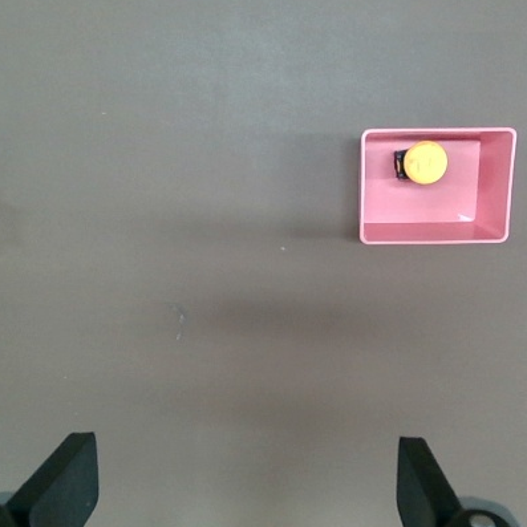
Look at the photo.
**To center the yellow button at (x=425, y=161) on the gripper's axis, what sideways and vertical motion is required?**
Move 0.141 metres right and 0.117 metres up.

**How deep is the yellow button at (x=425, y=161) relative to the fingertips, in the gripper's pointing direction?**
The yellow button at (x=425, y=161) is 0.319 metres ahead.

